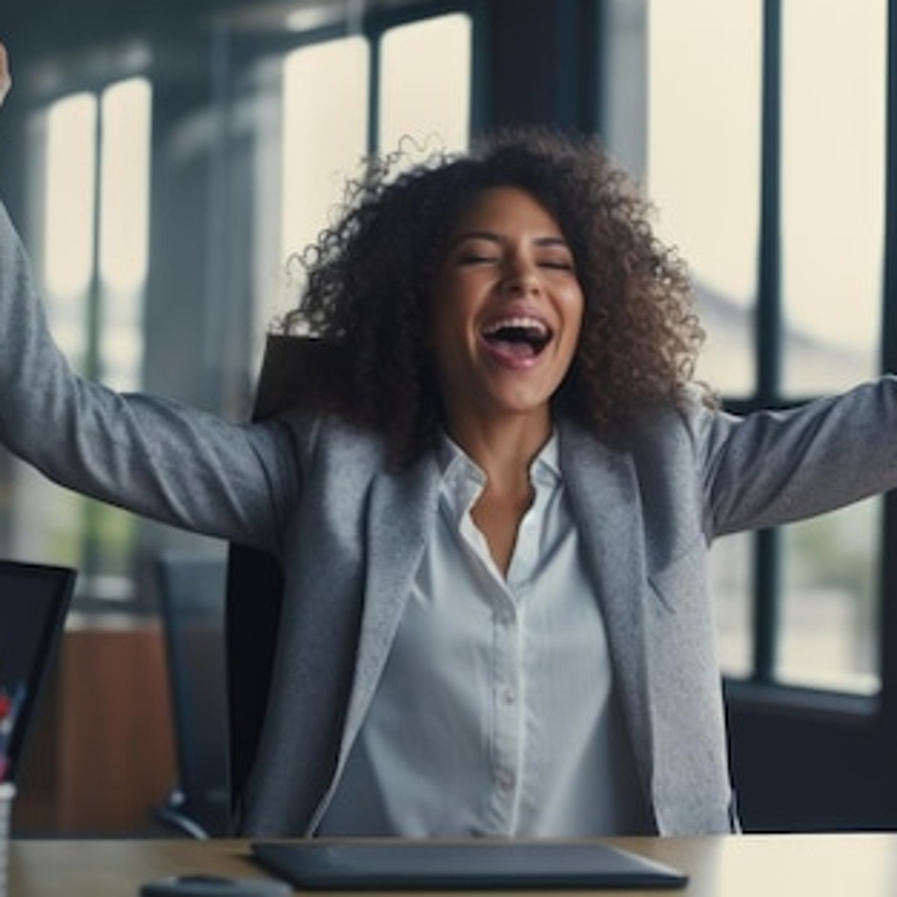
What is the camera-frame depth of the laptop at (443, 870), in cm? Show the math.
Edge pixels: (257, 864), (670, 867)
Real size parallel to the image plane ≈ 32.9 cm
Apparent size = √((670 − 257)² + (867 − 864)²) = 413 px
Focal length ≈ 3990 px
Distance = focal length × real size ÷ apparent size = 3990 × 32.9 ÷ 413 = 317.8 cm
